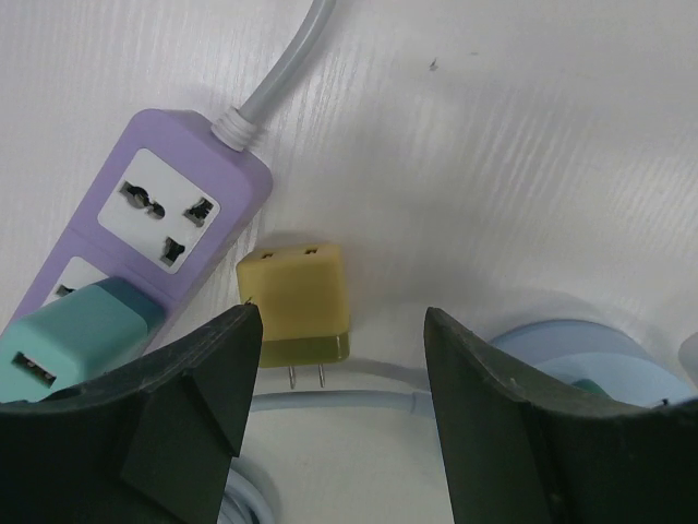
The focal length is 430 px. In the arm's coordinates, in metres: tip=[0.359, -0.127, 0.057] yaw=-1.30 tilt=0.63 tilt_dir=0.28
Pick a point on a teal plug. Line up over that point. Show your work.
Teal plug: pixel (98, 328)
Going straight down, the gripper lands at: (343, 296)
Error right in the image ~ -0.075 m
Error up in the image ~ 0.001 m
Image right, in the arm's axes = (cos(yaw), sin(yaw)) = (cos(-1.30), sin(-1.30)) = (0.267, -0.964)
Image up, in the arm's axes = (-sin(yaw), cos(yaw)) = (0.964, 0.267)
Move = error right * image right + error up * image up = -0.075 * (0.267, -0.964) + 0.001 * (0.964, 0.267) = (-0.019, 0.073) m
Goal = tip + move = (0.359, -0.127) + (-0.019, 0.073) = (0.340, -0.054) m
Length of the move = sqrt((-0.019)**2 + 0.073**2) = 0.075 m
Lined up before the move (within 0.02 m)? 0.075 >= 0.02, so no
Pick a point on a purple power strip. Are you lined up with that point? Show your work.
Purple power strip: pixel (178, 137)
Going straight down, the gripper lands at: (343, 296)
Error right in the image ~ -0.056 m
Error up in the image ~ 0.059 m
Image right, in the arm's axes = (cos(yaw), sin(yaw)) = (cos(-1.30), sin(-1.30)) = (0.267, -0.964)
Image up, in the arm's axes = (-sin(yaw), cos(yaw)) = (0.964, 0.267)
Move = error right * image right + error up * image up = -0.056 * (0.267, -0.964) + 0.059 * (0.964, 0.267) = (0.042, 0.070) m
Goal = tip + move = (0.359, -0.127) + (0.042, 0.070) = (0.401, -0.057) m
Length of the move = sqrt(0.042**2 + 0.070**2) = 0.082 m
Lined up (within 0.02 m)? 0.082 >= 0.02, so no
